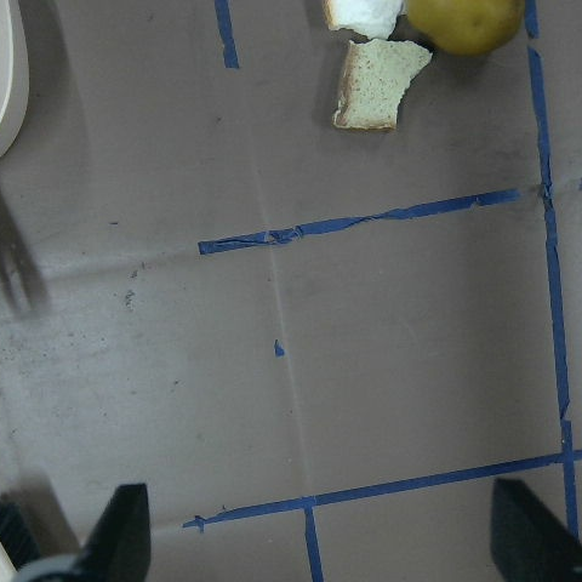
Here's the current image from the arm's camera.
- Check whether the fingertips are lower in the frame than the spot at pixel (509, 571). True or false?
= False.
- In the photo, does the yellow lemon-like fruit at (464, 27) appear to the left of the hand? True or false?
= False.
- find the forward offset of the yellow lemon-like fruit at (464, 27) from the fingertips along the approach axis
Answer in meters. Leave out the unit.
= 0.262
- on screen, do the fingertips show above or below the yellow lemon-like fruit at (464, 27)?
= Below.
